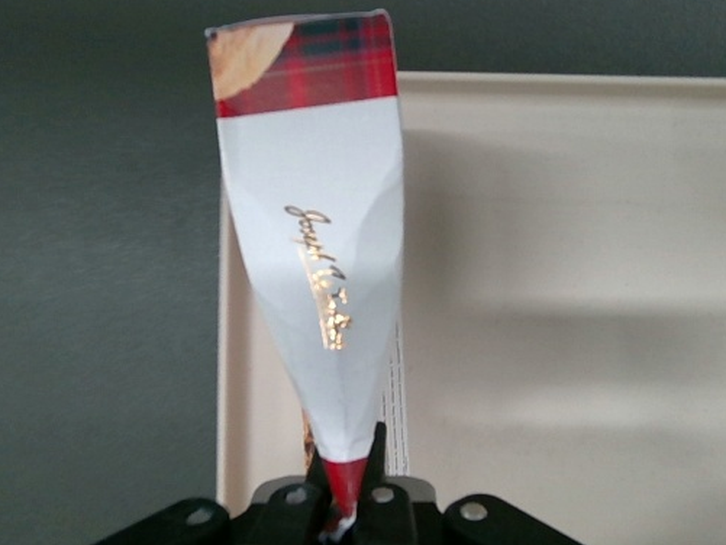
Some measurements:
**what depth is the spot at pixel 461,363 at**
It's roughly 23.3 cm from the lens.

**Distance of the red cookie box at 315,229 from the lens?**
Its depth is about 11.3 cm.

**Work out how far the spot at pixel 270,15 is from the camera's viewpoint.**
23.8 cm, roughly.

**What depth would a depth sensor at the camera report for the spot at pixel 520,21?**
23.2 cm, roughly.

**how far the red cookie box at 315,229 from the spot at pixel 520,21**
Looks like 17.2 cm.

